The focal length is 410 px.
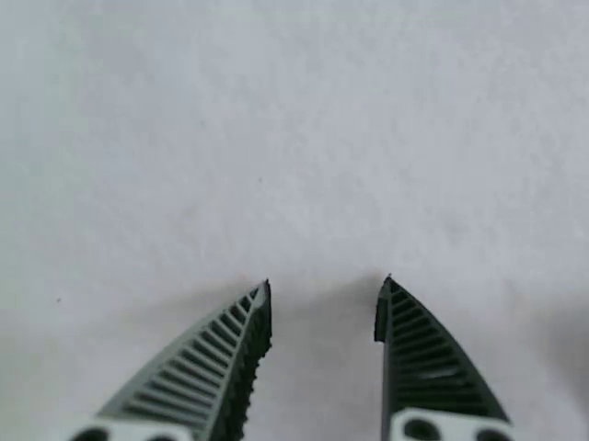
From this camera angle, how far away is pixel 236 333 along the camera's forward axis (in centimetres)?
11.6

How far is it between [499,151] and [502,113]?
0.01 meters

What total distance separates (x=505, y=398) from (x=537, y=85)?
0.338ft

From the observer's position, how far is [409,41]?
0.14 meters

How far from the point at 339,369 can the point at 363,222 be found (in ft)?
0.16

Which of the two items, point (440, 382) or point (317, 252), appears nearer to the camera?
point (440, 382)

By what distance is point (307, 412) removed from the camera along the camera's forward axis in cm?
13.3

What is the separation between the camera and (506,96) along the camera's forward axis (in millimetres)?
141

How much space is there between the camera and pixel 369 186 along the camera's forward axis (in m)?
0.13

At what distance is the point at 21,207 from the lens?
14.4 cm

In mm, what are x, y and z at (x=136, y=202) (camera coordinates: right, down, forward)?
(-55, -7, 144)

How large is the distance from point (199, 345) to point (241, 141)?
0.07 meters

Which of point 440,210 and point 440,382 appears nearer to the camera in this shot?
point 440,382

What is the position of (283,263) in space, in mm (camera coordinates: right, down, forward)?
(-3, 13, 132)

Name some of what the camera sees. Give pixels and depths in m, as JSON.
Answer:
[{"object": "table", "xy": [294, 138], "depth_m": 0.136}]

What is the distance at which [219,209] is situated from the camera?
0.438 feet

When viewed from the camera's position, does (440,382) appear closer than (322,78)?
Yes

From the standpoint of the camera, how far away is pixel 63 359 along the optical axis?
0.15 meters
